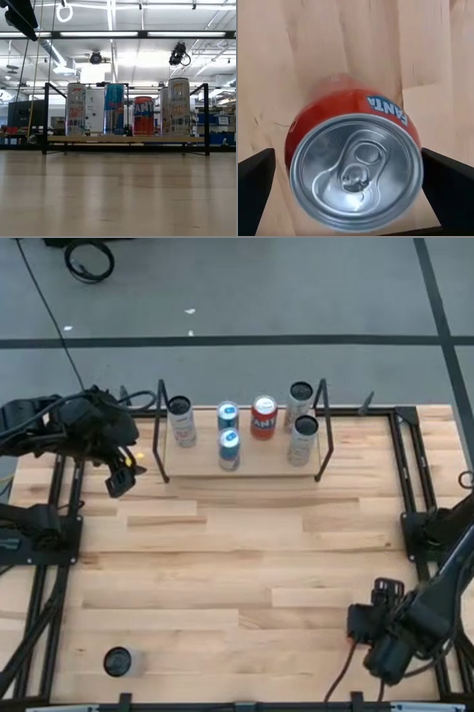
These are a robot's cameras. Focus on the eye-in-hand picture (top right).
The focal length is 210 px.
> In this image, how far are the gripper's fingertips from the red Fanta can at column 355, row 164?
2.4cm
